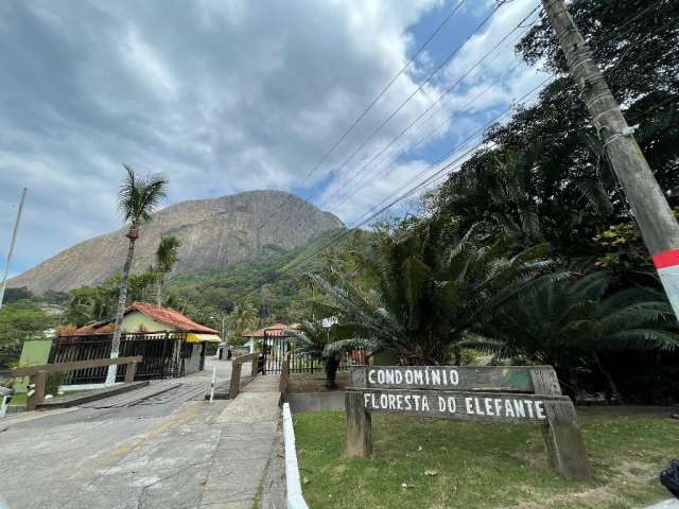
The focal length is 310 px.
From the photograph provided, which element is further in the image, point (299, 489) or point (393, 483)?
point (393, 483)

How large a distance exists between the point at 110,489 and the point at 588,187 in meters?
10.6

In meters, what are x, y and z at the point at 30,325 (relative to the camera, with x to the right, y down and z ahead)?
(-28.91, 6.60, 29.44)

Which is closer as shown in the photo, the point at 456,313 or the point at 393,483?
the point at 393,483

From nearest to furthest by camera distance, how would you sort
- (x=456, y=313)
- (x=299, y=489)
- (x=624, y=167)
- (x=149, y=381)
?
(x=299, y=489) < (x=624, y=167) < (x=456, y=313) < (x=149, y=381)

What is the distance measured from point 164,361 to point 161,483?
12.4 m

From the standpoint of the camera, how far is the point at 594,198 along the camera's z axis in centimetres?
776

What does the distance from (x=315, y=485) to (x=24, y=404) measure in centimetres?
1101

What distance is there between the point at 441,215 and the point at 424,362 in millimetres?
3358

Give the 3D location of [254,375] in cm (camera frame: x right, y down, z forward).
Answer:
(-317, 451, 1170)

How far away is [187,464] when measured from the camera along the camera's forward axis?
3.80 m

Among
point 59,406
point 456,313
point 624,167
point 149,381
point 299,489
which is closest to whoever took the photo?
point 299,489

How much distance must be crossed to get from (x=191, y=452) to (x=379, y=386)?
2731 mm

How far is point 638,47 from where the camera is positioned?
293 inches

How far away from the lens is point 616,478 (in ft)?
9.54

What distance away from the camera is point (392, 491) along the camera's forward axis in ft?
9.39

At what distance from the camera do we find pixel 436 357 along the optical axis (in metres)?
6.21

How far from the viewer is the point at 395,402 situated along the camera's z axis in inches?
146

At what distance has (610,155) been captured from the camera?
11.9 feet

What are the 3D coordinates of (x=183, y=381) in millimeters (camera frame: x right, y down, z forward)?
(-6453, 5228, 12984)

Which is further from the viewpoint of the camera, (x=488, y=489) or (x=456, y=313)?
(x=456, y=313)

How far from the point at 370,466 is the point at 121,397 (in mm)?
9023

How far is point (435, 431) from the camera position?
4852 mm
